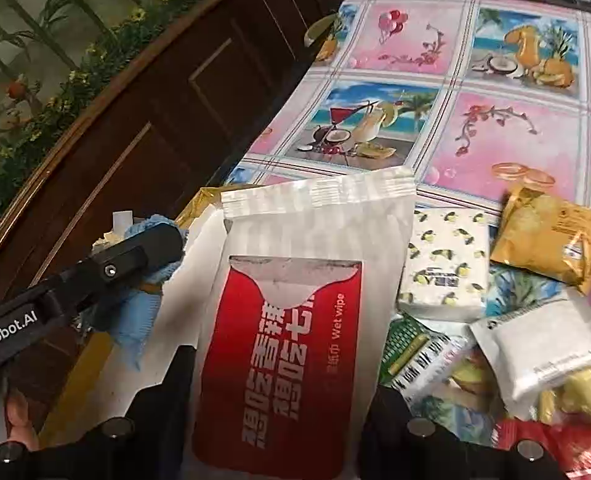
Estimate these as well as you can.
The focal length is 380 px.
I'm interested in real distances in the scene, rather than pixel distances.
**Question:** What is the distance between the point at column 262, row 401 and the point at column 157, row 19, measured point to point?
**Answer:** approx. 1.201 m

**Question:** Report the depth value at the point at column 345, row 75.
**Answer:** approx. 0.412 m

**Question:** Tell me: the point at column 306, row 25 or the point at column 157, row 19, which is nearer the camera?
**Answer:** the point at column 157, row 19

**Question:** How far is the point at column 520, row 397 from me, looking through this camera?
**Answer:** approx. 0.156 m

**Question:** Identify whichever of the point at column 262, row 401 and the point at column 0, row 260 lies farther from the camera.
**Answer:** the point at column 0, row 260

